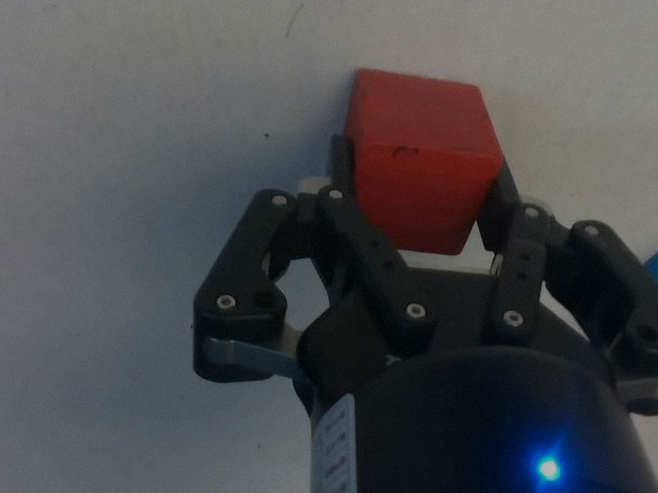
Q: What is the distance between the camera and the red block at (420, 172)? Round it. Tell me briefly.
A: 0.23 m, roughly.
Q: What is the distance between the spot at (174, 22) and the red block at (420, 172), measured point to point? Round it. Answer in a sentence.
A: My estimate is 0.11 m.
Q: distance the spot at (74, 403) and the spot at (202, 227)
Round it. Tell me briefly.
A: Estimated: 0.17 m.
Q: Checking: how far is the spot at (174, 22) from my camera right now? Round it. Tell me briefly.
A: Somewhere near 0.25 m.
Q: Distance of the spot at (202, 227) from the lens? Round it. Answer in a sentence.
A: It's about 0.31 m away.
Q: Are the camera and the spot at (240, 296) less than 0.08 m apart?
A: no
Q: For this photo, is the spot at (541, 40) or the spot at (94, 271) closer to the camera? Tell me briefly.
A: Looks like the spot at (541, 40).
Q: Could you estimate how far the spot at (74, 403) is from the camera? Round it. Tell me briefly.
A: 0.40 m, roughly.
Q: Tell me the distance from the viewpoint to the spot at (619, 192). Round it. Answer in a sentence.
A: It's about 0.31 m away.
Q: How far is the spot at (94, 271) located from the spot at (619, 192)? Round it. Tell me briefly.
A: Straight line: 0.25 m.
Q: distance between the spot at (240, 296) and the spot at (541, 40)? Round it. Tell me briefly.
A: Just about 0.17 m.
